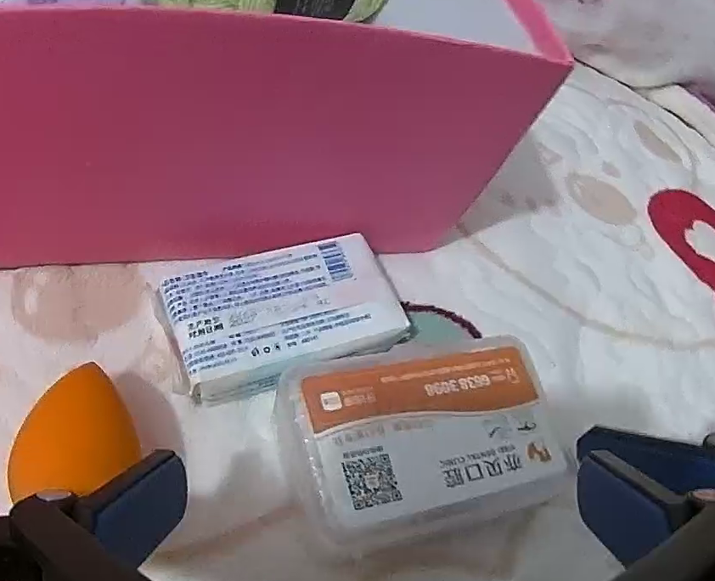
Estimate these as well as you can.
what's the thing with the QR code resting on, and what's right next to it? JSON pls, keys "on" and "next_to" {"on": "white patterned quilt", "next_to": "white packet with blue print"}
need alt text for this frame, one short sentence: Gripper jaws over a quilt with a plastic case, a printed packet, an orange sponge and a pink box.
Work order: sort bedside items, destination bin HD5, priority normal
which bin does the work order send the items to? The items go to bin HD5.
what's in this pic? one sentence A wrist or gripper camera view of a few small items, including a clear case with a dental clinic label and an orange teardrop-shaped sponge, in front of a pink box on a quilt.
At what distance from the camera does the white tissue pack at (x=277, y=316) appear? (Unit: inches) 8.2 inches
what's the real distance the orange sponge at (x=78, y=439) to the point at (x=404, y=249)
(Unit: inches) 6.0 inches
Distance of the pink box at (x=98, y=141) from the lens? (Unit: inches) 6.4 inches
